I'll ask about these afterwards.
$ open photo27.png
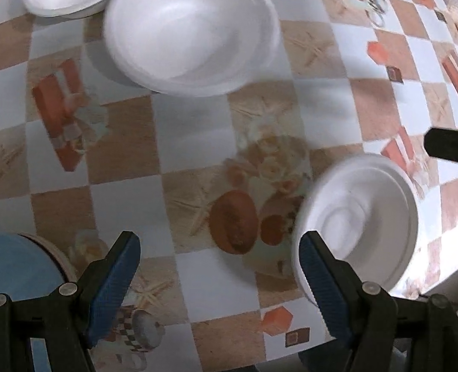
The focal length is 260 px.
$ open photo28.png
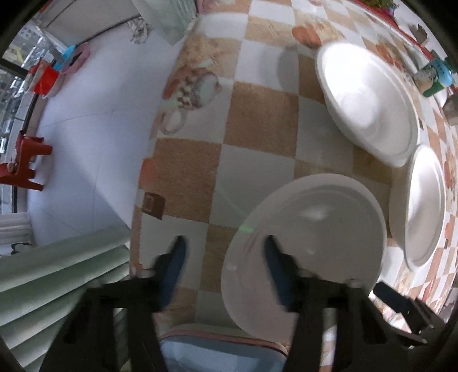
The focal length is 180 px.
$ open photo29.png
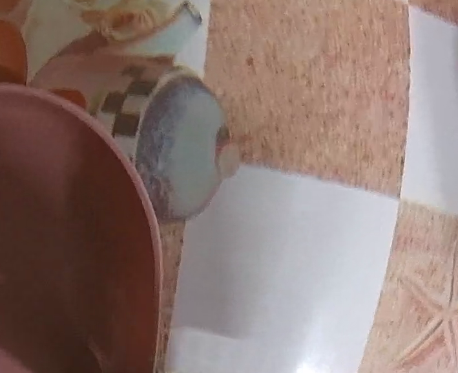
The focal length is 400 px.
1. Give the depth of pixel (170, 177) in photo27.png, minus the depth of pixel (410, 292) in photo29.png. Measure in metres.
0.061
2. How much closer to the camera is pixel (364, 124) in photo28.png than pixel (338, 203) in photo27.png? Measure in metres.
0.093
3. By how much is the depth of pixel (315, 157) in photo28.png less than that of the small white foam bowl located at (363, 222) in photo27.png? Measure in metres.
0.093
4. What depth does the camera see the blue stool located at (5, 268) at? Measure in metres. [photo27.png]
0.142
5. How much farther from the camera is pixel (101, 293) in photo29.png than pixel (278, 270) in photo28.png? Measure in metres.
0.025
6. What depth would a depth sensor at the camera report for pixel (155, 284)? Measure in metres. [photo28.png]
0.075
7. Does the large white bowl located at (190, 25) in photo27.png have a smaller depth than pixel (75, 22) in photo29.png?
No.
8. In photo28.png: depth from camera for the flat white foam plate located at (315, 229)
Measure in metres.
0.135
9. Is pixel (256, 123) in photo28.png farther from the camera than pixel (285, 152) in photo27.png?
No.
